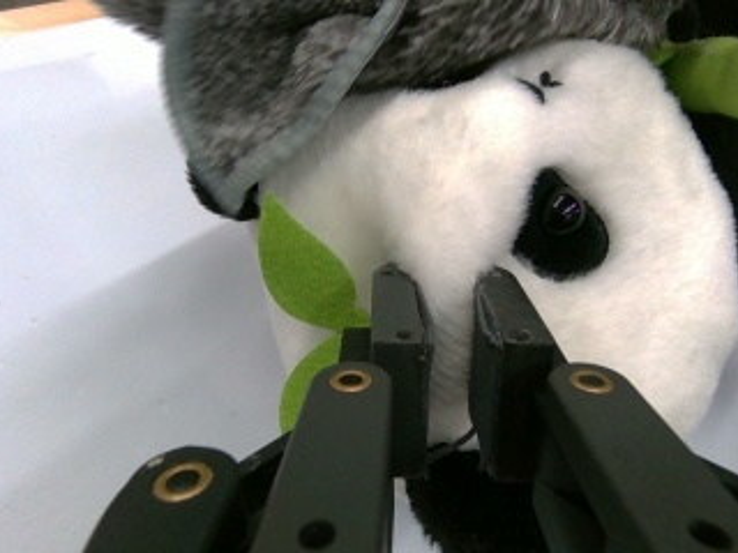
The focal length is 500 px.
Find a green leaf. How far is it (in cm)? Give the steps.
Position in the image: (310, 282)
Edge pixels: (276, 301), (328, 249)
Size in the image = √((328 − 276)² + (301 − 249)²) = 74 px
Actual size ≈ 2.0 cm
Distance = focal length × actual size / size in the image = 500 × 2.0 / 74 = 13.5 cm
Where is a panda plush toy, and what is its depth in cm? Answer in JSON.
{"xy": [453, 139], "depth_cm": 12.2}
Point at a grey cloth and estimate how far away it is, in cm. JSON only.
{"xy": [261, 47], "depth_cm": 13.4}
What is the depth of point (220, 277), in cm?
20.9
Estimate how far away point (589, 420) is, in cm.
6.4
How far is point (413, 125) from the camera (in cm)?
12.6
